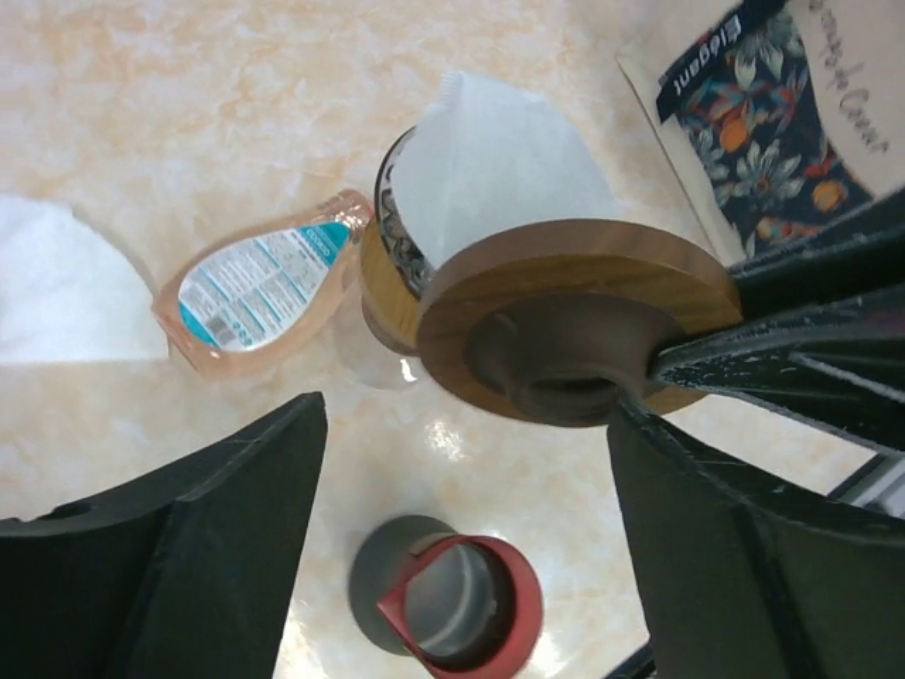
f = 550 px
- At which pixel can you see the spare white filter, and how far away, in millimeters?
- (64, 297), 359 mm
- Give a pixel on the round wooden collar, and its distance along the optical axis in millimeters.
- (566, 326), 153 mm
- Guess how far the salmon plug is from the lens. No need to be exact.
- No salmon plug in view, so I can't say.
